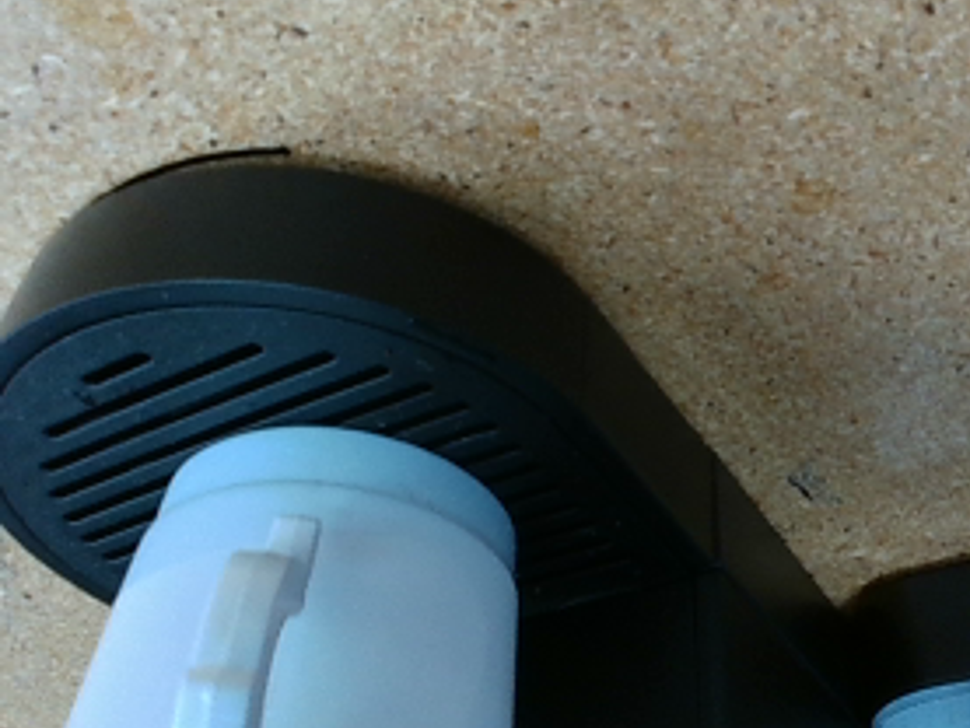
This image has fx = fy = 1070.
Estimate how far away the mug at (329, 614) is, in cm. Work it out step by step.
True size ≈ 6.2 cm
Opposite edges: (113, 614), (516, 614)
Size in pixels = 516 - 113 = 403 px
Depth = focal length · true size / size in pixels = 1070 · 6.2 / 403 = 16.5 cm
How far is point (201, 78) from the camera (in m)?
0.157
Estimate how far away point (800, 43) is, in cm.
14.9
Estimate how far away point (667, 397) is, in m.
0.204
